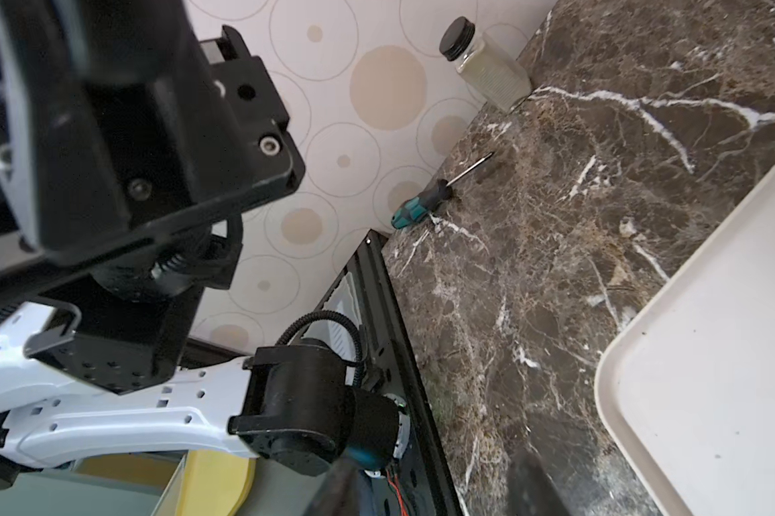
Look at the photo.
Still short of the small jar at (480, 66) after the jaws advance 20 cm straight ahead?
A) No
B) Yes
B) Yes
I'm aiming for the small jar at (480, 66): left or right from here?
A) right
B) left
A) right
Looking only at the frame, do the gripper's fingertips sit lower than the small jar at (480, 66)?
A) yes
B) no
A) yes
